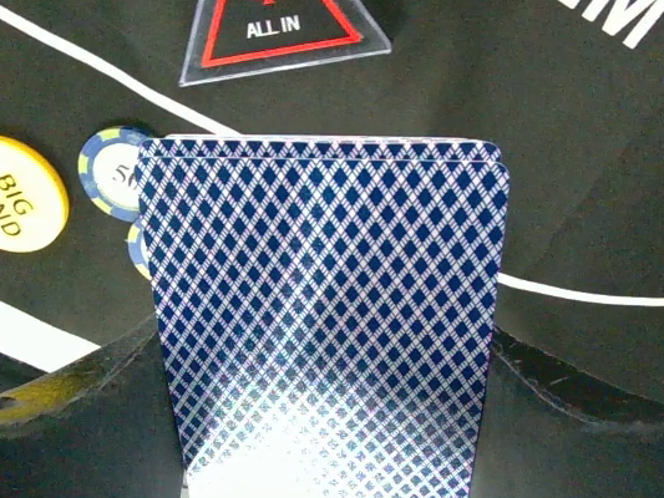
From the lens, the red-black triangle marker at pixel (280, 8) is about 166 mm away.
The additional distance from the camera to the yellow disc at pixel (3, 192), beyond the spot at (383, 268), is 116 mm.
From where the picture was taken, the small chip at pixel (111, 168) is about 205 mm away.
